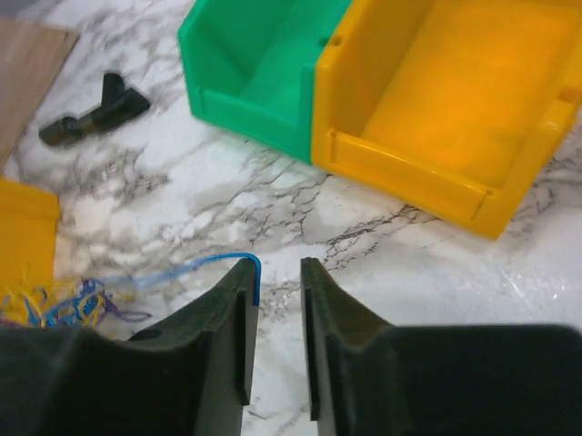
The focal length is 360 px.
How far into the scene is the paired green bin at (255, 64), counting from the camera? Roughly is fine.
12 in
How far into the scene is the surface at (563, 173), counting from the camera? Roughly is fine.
8 in
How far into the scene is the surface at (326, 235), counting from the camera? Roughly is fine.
10 in
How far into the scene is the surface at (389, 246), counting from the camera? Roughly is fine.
9 in
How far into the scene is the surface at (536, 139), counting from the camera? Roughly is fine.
6 in
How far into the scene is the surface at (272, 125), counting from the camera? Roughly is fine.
10 in
